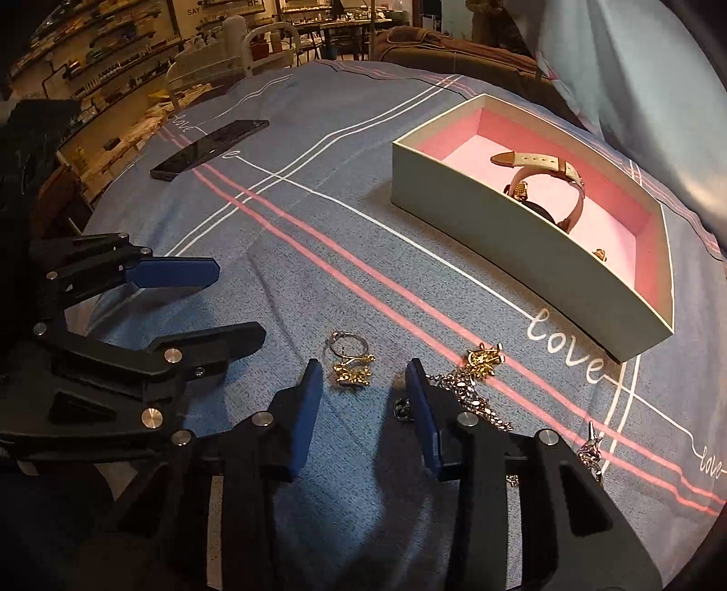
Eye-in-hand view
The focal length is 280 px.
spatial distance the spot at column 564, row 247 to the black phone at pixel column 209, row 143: 38.8 cm
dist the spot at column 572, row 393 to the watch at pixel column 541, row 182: 18.2 cm
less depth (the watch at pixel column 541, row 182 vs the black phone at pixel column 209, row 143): the watch
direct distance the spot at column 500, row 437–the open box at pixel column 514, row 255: 11.0 cm
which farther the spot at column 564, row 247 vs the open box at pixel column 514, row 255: the open box at pixel column 514, row 255
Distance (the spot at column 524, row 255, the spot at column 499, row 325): 4.2 cm
